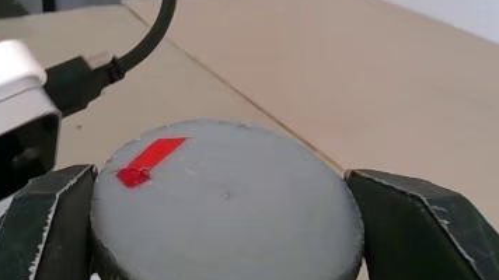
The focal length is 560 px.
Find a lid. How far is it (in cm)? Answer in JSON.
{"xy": [224, 227], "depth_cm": 9.3}
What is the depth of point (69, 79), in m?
0.189
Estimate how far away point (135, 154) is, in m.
0.107
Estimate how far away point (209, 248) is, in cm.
8.9
